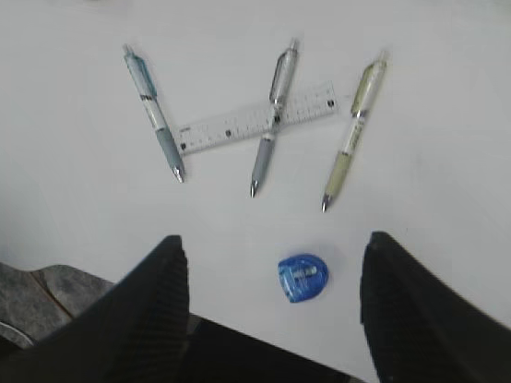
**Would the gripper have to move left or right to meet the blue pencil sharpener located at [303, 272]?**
That's right.

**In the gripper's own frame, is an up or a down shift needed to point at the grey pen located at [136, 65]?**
You'd move down.

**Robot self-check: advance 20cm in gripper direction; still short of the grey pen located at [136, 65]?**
Yes

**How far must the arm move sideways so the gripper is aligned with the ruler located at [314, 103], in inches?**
1.7in right, approximately.

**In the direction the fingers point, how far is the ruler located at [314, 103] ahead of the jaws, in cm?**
27.8cm ahead.

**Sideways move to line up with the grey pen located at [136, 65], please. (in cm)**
Best guess: 12.4cm left.

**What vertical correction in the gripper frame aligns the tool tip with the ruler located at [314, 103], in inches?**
The gripper should go 2.1in down.

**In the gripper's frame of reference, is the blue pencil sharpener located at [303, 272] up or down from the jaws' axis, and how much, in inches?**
It's 7.0in down.

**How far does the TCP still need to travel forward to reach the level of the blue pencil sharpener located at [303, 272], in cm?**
Around 20.3cm forward.

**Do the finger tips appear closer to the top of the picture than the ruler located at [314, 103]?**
No.

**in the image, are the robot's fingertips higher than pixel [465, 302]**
Yes.

